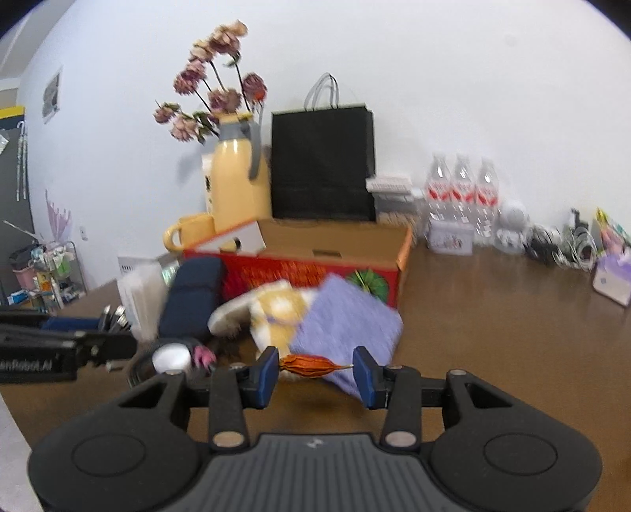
How far from the camera would you say pixel (229, 173) is?
[A] 0.583 m
[B] 0.972 m
A
Of pixel (212, 179) and pixel (308, 212), which has the smaller depth?
[A] pixel (308, 212)
[B] pixel (212, 179)
B
How far is it from pixel (199, 68) over to pixel (112, 186)?
[A] 0.904 m
[B] 0.434 m
A
Is the camera more than 0.3 m away from pixel (279, 113)?
[A] No
[B] Yes
B
Does the camera see pixel (112, 186) at a greater distance than pixel (199, 68)?
[A] No
[B] Yes
B
From this vantage point, how far off is pixel (183, 71)?
[A] 0.823 m
[B] 0.507 m
B
If I drew a straight line from pixel (229, 173) to pixel (308, 212), how long would it be?
[A] 0.224 m
[B] 0.408 m
[C] 0.743 m
A
